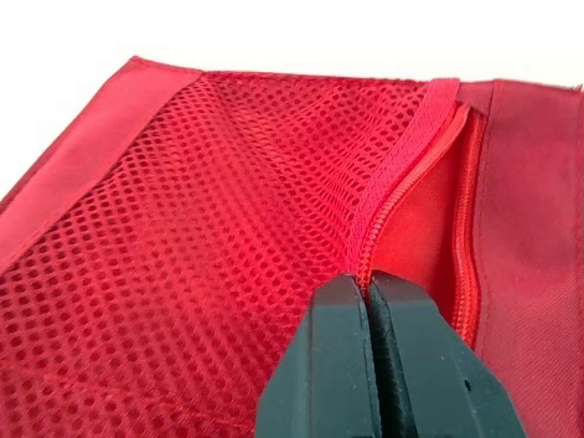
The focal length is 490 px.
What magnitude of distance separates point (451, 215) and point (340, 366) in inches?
3.05

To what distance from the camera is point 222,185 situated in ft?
0.512

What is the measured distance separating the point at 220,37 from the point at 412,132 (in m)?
0.128

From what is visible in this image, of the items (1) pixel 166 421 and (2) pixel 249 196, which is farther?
(2) pixel 249 196

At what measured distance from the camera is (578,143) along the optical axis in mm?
144

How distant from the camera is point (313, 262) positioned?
0.132 metres

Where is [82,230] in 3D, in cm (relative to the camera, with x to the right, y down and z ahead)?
(-6.3, 0.3, 14.9)

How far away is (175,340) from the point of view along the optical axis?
0.123 meters

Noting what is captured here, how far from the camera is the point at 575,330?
10.6 centimetres

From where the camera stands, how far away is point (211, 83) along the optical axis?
187mm

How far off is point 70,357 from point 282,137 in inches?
3.70

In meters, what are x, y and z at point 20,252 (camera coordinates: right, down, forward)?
(-0.078, 0.010, 0.143)

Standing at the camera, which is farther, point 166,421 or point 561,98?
point 561,98

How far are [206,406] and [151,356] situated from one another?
0.066ft

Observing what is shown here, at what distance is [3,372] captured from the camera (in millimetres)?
120

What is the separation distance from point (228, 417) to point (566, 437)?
0.231 feet

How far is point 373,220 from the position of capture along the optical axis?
0.116 meters

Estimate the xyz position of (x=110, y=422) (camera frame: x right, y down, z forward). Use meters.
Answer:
(-0.042, 0.047, 0.111)

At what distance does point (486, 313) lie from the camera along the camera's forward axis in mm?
106

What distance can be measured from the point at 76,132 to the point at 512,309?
0.156 meters
